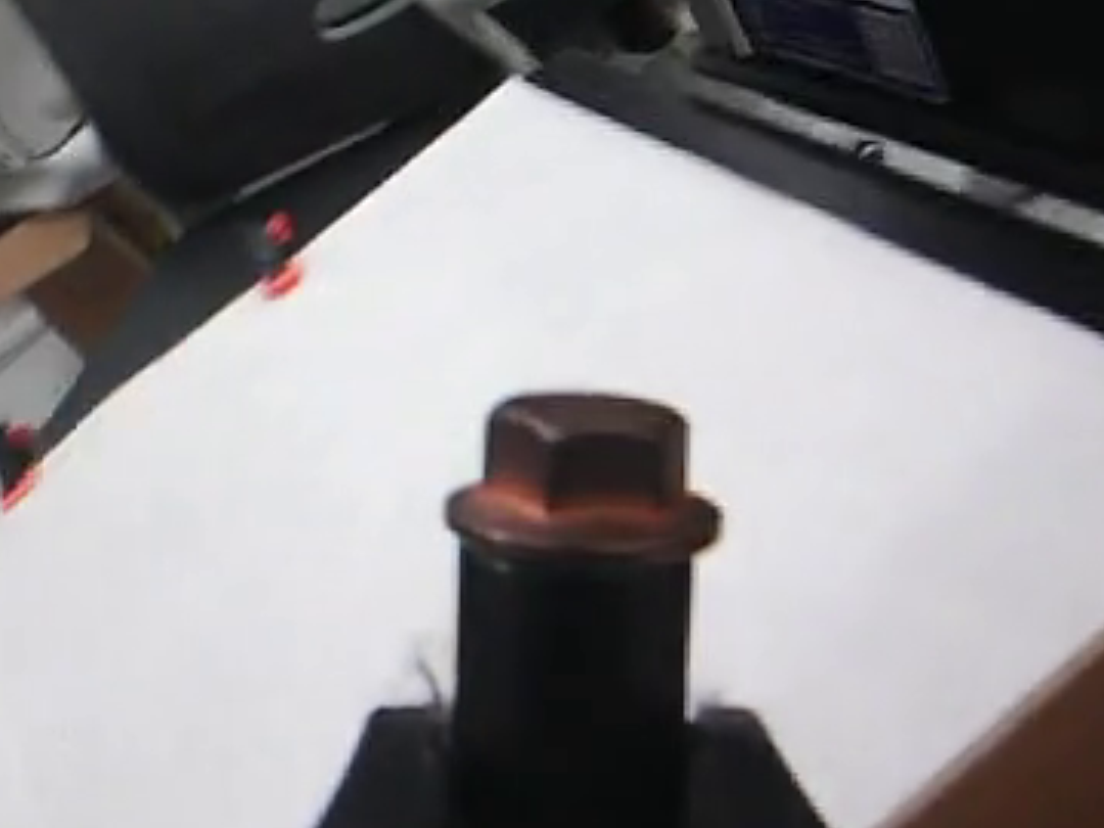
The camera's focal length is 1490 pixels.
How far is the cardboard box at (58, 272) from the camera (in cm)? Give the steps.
Physical span ≈ 17.8 cm
Endpoints: (35, 308), (100, 211)
Span in the image = √((100 - 35)² + (308 - 211)²) = 117 px
Distance from the camera = focal length × physical span / span in the image = 1490 × 17.8 / 117 = 226.7 cm
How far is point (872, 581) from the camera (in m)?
0.341
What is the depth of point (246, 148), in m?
1.532
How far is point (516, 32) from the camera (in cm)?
151.6
